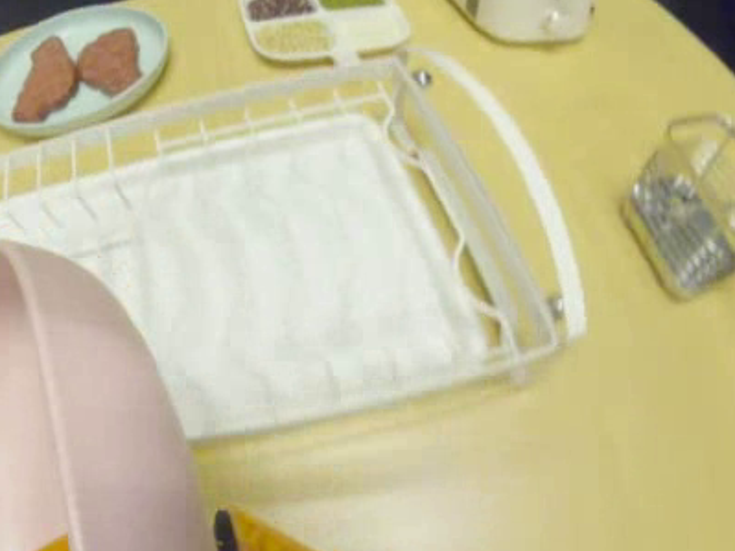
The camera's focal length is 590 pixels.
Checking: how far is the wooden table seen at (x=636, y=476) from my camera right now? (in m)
About 0.325 meters
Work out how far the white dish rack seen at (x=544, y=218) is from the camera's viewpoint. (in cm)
About 42.9 centimeters
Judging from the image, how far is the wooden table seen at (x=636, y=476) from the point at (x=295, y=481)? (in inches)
About 8.5 inches
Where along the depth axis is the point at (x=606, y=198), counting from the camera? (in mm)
About 444 millimeters
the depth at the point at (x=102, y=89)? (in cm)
About 50.2 centimeters
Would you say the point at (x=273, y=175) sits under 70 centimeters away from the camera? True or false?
True
